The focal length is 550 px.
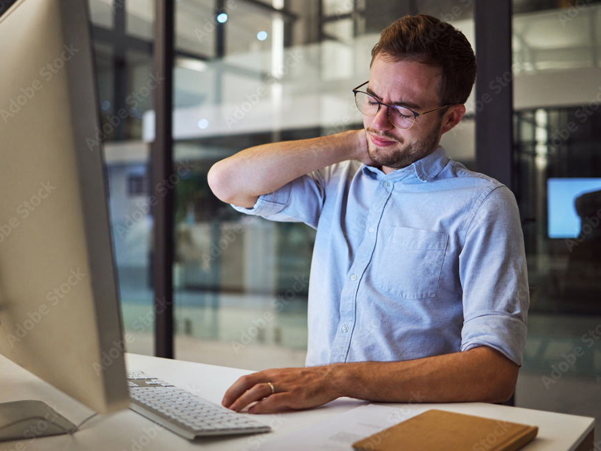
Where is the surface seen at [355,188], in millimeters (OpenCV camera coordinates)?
(157, -105, 1558)

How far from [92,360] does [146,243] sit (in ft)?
8.79

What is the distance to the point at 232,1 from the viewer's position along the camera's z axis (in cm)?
285

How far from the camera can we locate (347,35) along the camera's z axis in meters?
2.50

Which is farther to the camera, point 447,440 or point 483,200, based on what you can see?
point 483,200

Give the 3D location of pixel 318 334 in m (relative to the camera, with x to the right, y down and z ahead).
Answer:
(0.05, 0.29, 1.47)

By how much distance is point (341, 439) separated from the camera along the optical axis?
31.6 inches

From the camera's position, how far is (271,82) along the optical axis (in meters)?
2.77

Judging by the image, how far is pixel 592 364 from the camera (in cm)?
194

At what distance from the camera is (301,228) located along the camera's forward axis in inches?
107

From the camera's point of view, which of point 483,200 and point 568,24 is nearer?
point 483,200

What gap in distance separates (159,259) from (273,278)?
1.92 feet

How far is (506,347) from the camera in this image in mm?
1110

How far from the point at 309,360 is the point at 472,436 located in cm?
75

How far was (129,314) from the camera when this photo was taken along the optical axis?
3258 mm

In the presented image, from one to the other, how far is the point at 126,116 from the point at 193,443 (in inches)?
107

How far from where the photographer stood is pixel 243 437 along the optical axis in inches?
32.8

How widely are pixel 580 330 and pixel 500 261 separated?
0.99 m

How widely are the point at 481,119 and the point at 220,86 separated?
4.88 feet

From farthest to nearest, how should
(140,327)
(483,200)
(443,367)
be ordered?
(140,327), (483,200), (443,367)

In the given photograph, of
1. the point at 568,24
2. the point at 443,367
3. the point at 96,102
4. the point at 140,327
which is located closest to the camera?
the point at 96,102

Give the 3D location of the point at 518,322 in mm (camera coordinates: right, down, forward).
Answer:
(459, 203, 1153)
